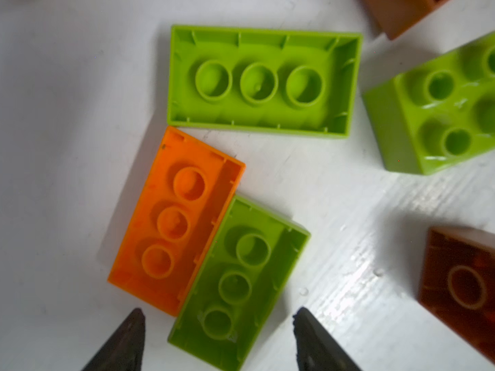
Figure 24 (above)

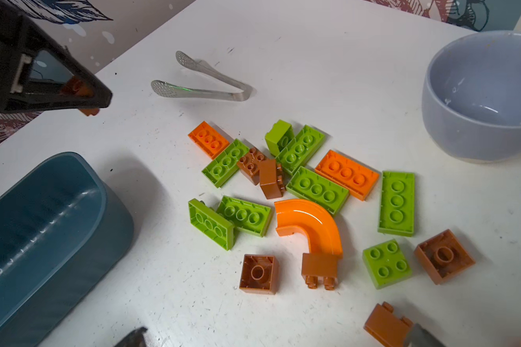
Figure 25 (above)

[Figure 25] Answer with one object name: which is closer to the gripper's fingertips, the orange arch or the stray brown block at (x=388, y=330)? The stray brown block
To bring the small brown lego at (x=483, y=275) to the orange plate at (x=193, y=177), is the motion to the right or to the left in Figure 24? Left
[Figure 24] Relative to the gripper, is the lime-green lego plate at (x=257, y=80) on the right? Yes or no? Yes
